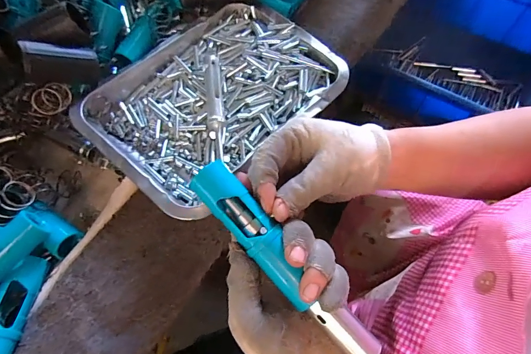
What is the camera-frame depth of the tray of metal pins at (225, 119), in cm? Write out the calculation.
Opposite edges: (124, 174), (293, 22)
Real size parallel to the image plane ≈ 23.9 cm
Apparent size = sqrt((293 - 124)^2 + (174 - 22)^2) = 227 px
Focal length ≈ 330 px
Depth = focal length * real size / apparent size = 330 * 23.9 / 227 = 34.7 cm
